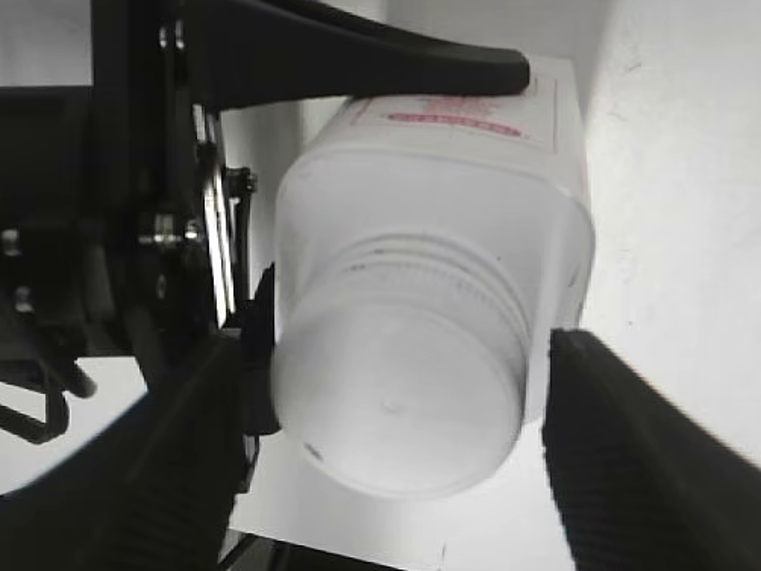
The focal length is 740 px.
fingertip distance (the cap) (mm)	6
